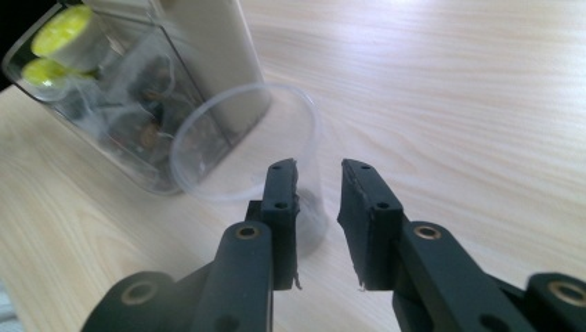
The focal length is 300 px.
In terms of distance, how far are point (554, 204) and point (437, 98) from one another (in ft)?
0.364

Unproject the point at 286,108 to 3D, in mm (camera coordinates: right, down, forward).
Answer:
(-5, -55, 288)

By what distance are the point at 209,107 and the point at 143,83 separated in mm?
49

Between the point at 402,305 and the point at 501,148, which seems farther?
the point at 501,148

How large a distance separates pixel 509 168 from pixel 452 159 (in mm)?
35

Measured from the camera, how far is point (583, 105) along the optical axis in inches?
8.37

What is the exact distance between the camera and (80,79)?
0.698 feet

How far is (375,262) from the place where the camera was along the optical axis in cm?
7.9

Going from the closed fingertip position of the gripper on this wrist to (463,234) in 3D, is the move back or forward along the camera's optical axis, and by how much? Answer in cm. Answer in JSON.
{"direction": "forward", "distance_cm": 7.2}

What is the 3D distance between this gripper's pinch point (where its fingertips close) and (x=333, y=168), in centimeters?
12.8

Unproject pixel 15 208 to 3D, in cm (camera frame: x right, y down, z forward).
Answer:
(-27.1, 4.2, 29.2)

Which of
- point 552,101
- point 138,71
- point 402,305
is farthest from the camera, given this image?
point 552,101

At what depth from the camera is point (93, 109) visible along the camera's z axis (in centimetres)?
19.7

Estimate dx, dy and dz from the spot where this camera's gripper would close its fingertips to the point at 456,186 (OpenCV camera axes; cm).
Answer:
(10.3, 0.7, 9.1)

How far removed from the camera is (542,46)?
0.837ft

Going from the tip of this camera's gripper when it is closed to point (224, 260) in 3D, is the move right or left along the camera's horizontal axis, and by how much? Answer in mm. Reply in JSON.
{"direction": "left", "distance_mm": 23}

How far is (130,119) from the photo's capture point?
0.653 feet

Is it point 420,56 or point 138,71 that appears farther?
point 420,56

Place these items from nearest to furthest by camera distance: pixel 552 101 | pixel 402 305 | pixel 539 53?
pixel 402 305 → pixel 552 101 → pixel 539 53

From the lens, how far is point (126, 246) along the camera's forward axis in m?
0.232

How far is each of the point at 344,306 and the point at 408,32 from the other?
0.904 feet

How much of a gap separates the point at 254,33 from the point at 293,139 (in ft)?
0.655

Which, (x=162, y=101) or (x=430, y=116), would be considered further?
(x=430, y=116)

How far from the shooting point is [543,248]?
6.64 inches

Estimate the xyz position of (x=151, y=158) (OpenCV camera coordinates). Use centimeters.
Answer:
(-10.2, -0.5, 21.6)

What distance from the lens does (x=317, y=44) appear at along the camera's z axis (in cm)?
33.8

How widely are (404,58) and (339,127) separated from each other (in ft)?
0.339
